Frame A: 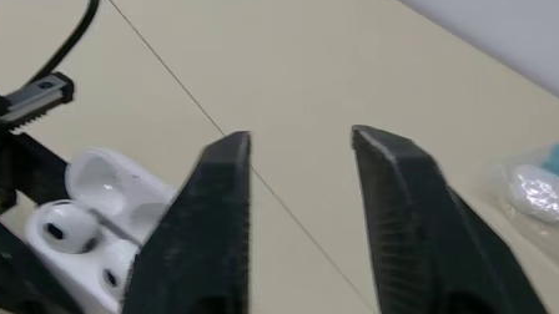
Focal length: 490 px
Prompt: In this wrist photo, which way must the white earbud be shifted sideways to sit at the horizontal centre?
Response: Right

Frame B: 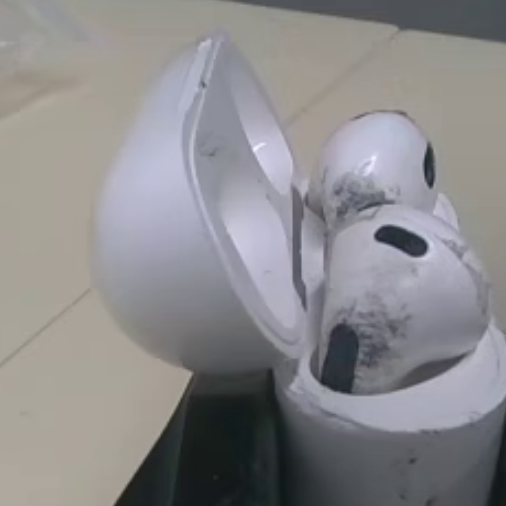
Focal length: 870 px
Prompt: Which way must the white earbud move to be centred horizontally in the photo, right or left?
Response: Left

